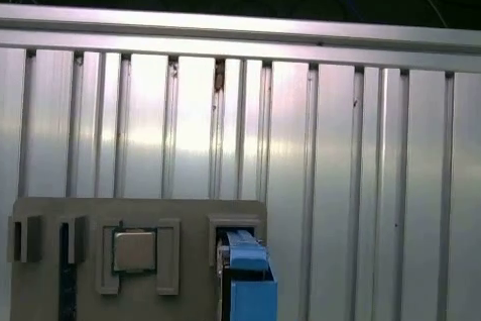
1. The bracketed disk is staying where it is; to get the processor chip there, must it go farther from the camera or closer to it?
Closer.
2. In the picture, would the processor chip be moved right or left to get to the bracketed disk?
Right.
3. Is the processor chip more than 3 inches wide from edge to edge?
No.
